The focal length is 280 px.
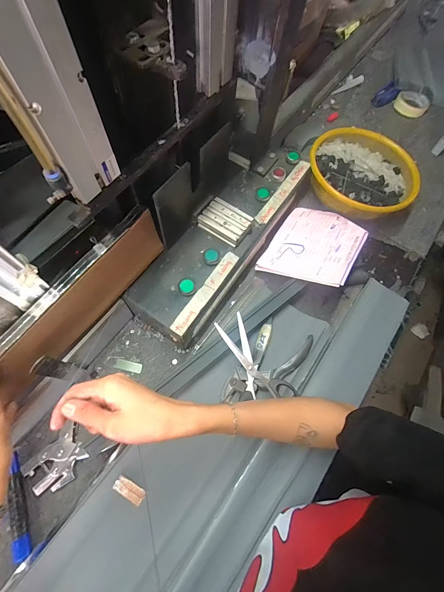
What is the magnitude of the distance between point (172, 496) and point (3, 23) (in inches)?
19.62

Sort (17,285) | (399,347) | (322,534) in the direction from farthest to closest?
(399,347) > (17,285) > (322,534)

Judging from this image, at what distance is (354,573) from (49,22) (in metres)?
0.438

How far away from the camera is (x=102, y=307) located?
1.389 ft

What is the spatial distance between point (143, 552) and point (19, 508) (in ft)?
0.590

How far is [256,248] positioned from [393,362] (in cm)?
127.4

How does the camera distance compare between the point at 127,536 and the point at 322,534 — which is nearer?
the point at 322,534

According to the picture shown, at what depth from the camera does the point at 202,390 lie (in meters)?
0.442

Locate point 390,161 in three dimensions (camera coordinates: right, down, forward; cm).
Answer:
(37.4, -29.8, 61.7)

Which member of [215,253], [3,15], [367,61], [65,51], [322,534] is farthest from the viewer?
[367,61]

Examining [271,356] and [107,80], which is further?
[271,356]

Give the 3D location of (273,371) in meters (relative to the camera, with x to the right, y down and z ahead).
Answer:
(0.082, 0.120, 0.440)

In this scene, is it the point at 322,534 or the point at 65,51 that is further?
the point at 322,534

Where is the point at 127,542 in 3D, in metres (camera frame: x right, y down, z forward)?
(-0.124, 0.322, 0.364)

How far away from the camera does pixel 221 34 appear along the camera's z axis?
1.073 feet

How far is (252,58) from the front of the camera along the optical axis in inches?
15.59

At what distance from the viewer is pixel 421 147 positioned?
702 mm

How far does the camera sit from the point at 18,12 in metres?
0.168

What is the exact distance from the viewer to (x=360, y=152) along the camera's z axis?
61.6 cm

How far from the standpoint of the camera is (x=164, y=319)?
0.432m

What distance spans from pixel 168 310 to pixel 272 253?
244 millimetres

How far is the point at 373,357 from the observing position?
1.704ft
